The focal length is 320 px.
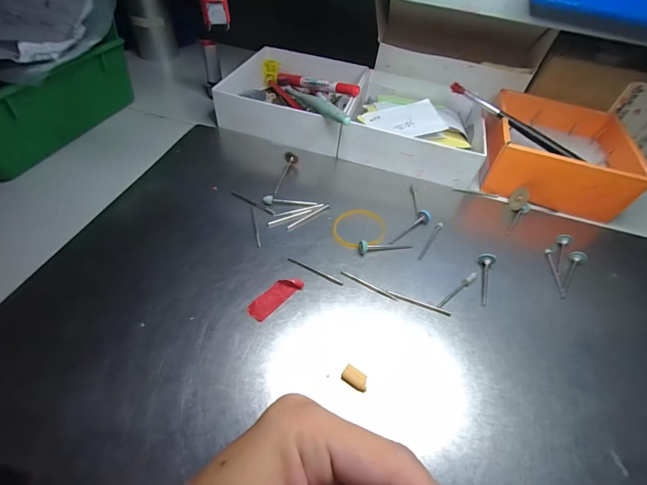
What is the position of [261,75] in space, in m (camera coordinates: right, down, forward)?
(-0.076, -0.207, 0.399)

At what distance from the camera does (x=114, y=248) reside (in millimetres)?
232

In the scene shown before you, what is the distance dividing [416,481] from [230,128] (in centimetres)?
33.1

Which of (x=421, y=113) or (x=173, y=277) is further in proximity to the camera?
(x=421, y=113)

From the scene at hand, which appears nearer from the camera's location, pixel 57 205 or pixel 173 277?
pixel 173 277

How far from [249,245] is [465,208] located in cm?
21.2

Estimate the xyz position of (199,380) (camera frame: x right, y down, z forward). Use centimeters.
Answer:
(-6.7, 7.5, 17.4)

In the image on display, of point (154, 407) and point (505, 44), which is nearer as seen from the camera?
point (154, 407)

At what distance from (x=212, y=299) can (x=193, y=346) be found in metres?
0.03

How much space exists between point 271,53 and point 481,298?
0.36 m

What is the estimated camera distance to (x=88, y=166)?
32.7 cm

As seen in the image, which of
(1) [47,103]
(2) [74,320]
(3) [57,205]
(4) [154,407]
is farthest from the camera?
(3) [57,205]

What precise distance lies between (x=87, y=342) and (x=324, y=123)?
245 mm

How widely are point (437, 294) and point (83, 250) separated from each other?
250 mm

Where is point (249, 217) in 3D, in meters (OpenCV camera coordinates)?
(-0.058, -0.019, 0.254)

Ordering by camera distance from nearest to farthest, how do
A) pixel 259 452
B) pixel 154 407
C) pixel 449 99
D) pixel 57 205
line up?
pixel 259 452 < pixel 154 407 < pixel 57 205 < pixel 449 99

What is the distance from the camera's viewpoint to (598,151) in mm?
320

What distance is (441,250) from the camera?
0.25 m

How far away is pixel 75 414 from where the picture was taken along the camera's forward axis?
0.16 meters

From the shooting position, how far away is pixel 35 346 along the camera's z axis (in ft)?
0.60

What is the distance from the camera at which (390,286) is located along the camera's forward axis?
0.735 feet

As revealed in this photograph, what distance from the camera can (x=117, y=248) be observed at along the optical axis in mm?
232

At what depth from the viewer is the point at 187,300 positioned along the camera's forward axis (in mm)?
202
